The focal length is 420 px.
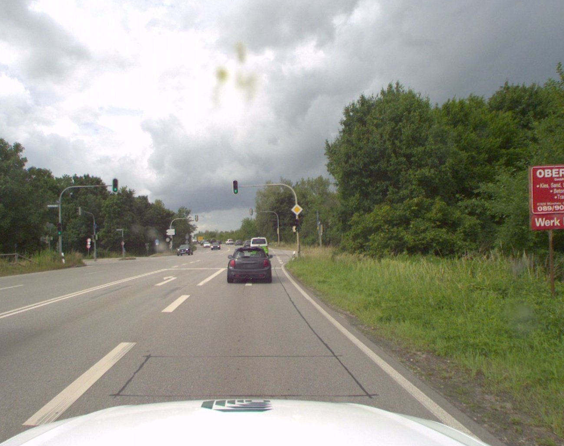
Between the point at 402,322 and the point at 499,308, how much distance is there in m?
1.54

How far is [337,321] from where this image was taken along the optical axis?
829 cm

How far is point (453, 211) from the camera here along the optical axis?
80.2 feet

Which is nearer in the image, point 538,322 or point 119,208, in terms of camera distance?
point 538,322

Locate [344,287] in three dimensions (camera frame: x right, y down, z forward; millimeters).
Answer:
(1811, 1942, 13129)

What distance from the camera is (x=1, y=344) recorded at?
602 centimetres

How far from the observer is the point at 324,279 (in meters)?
15.9

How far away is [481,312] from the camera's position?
25.6 ft

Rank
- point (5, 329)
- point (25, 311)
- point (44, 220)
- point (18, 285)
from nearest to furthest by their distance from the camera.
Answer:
point (5, 329) → point (25, 311) → point (18, 285) → point (44, 220)

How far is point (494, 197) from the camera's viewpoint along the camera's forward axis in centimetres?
1504

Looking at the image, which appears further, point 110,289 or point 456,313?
point 110,289

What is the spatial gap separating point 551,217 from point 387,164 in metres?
17.6

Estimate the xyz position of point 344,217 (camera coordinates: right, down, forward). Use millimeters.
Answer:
(3968, -285, 29007)

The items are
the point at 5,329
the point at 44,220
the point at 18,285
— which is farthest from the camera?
the point at 44,220

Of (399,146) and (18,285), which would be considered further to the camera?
(399,146)

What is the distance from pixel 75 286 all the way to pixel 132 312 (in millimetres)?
7112

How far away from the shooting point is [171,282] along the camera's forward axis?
16.4 meters

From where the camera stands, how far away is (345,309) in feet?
31.9

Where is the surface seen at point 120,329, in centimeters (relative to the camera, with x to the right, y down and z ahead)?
(-291, 188, 715)

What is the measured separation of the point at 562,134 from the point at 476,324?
8257 mm

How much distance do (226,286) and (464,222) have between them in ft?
48.1

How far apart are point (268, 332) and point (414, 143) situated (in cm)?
2069

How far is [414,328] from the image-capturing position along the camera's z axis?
23.7 ft
